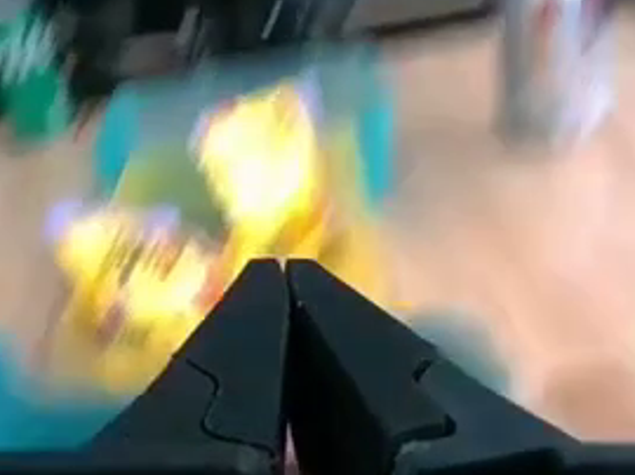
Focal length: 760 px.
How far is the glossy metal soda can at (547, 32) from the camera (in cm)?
46.4
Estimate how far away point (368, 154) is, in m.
0.465
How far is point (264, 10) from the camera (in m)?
0.730
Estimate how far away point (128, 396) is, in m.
0.281
